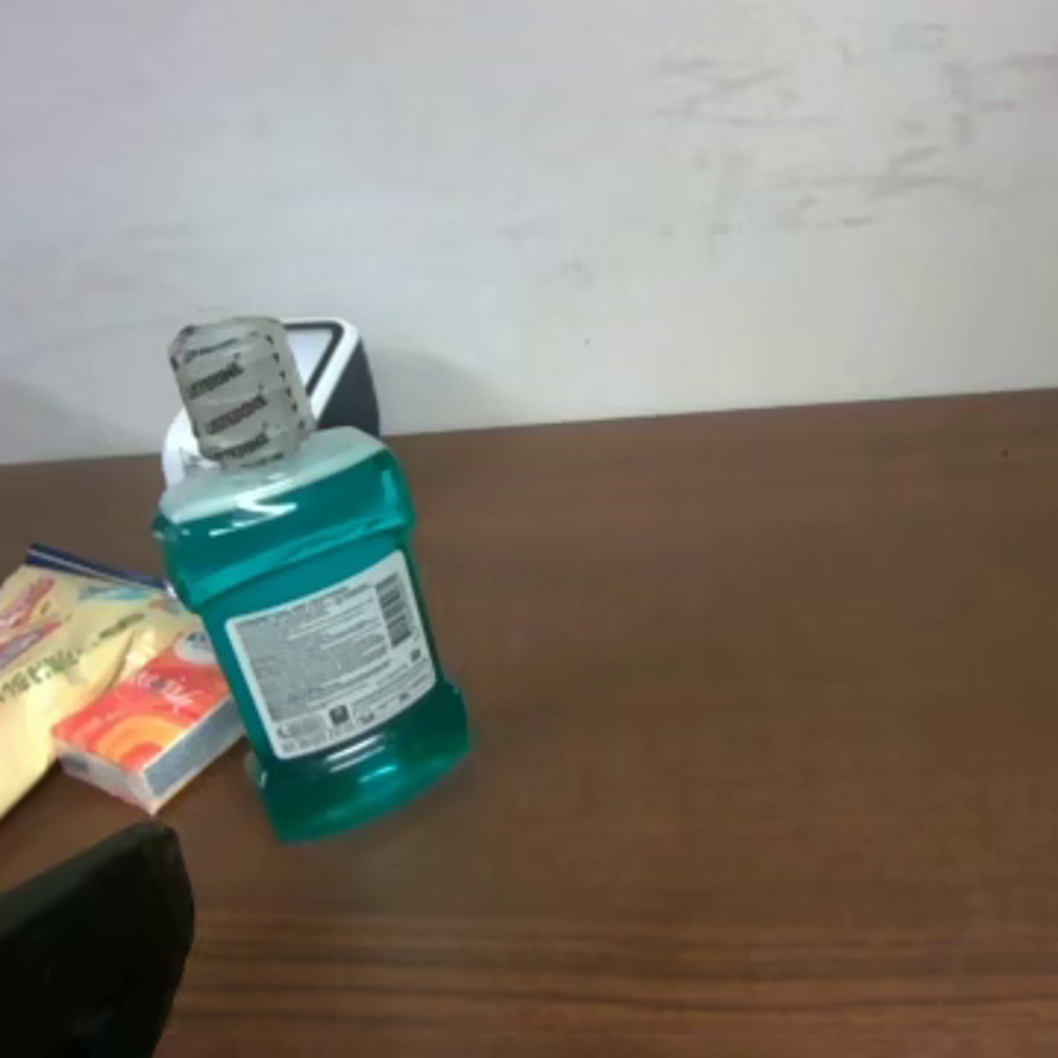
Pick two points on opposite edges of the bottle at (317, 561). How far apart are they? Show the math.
Real size ≈ 6.9 cm
Edge pixels: (185, 605), (411, 530)
Apparent size = √((411 - 185)² + (605 - 530)²) = 238 px
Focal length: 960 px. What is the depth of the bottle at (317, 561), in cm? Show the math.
Distance = focal length · real size / apparent size = 960 · 6.9 / 238 = 27.8 cm
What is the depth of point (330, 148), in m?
0.560
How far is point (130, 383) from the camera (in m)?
0.644
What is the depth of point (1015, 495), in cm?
49.6
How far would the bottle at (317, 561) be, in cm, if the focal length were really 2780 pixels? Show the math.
Distance = focal length · real size / apparent size = 2780 · 6.9 / 238 = 80.6 cm
